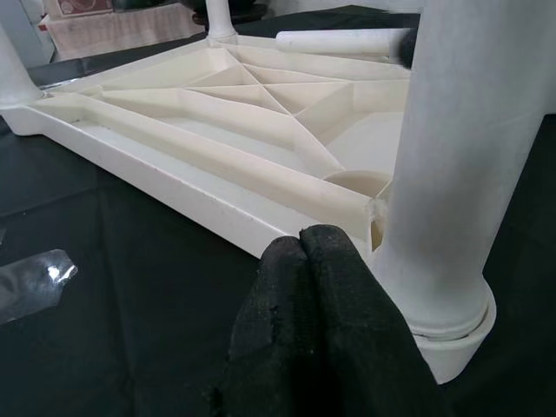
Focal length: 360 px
From the lens, the surface at (113, 367) is about 17 cm away.
The Euclidean distance from the surface at (113, 367) to the surface at (168, 269) measures 6 cm.
The distance between the camera and the surface at (358, 115) comes out to 32 cm.
Measured in 3D, the distance from the surface at (358, 115) to the surface at (515, 146) is 22 cm.
